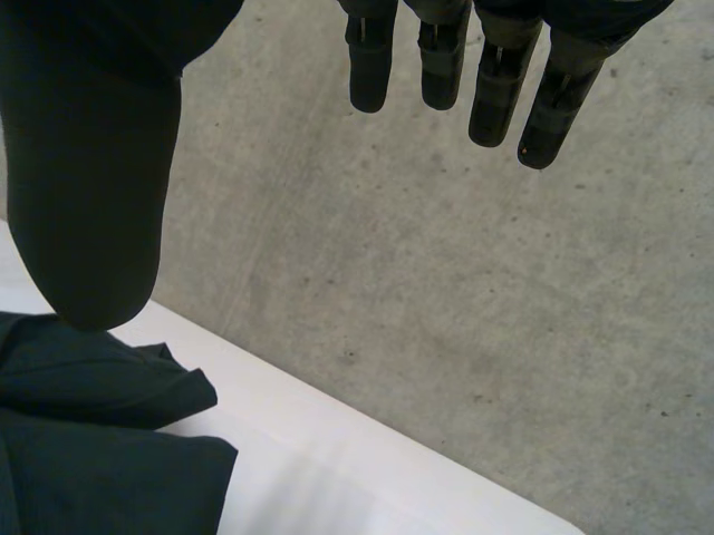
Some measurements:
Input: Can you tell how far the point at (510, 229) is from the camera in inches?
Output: 24.3 inches
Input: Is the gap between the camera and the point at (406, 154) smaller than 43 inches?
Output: yes
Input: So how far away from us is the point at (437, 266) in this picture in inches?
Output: 25.4 inches
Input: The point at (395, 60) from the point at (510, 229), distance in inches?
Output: 11.4 inches
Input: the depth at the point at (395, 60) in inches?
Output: 24.6 inches
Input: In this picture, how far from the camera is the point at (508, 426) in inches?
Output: 25.6 inches
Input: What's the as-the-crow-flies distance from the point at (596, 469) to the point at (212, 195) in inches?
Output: 28.1 inches
